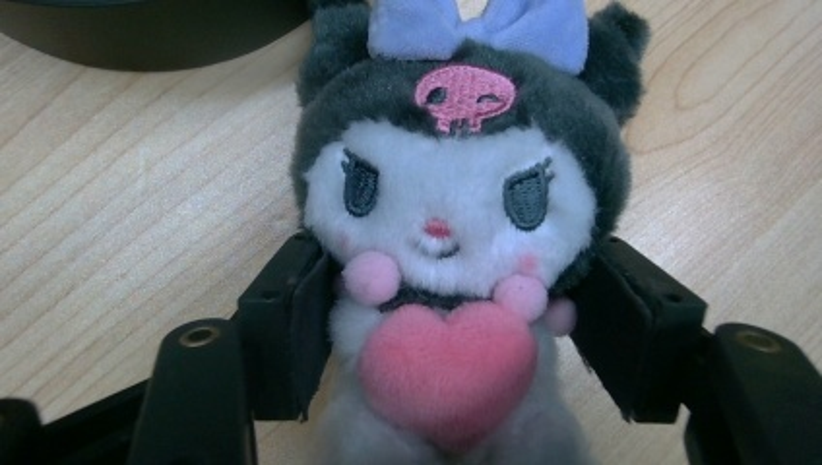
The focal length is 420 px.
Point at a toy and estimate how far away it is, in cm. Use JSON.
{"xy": [460, 165], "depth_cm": 6.7}
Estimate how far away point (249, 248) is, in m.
0.121
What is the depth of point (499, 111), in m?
0.068
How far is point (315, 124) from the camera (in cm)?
7.3
